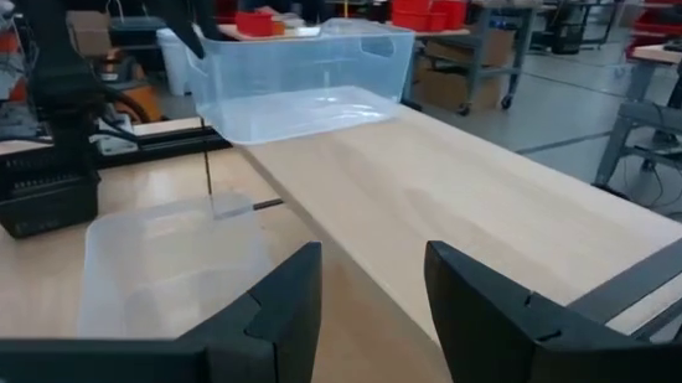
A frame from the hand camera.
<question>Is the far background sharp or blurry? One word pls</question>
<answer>Blurry</answer>
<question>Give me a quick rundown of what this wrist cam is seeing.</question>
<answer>Looks like a workshop or lab, with two dark gripper fingers in the foreground over a light wood surface. A clear bluish plastic bin sits on a raised wooden board, and a lower translucent container is off to the left near some black equipment. Red bins, carts and a grey floor are visible in the background.</answer>
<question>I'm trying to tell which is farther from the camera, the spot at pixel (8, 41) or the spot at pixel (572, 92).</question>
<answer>Probably the spot at pixel (572, 92).</answer>
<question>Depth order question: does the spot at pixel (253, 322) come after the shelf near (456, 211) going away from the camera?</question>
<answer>no</answer>
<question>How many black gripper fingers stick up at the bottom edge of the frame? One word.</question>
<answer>Two</answer>
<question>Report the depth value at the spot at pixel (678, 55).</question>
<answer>I'd estimate 2.016 m.</answer>
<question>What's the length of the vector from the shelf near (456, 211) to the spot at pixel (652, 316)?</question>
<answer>roughly 0.104 m</answer>
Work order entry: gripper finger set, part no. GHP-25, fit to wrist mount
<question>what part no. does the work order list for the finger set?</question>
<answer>GHP-25</answer>
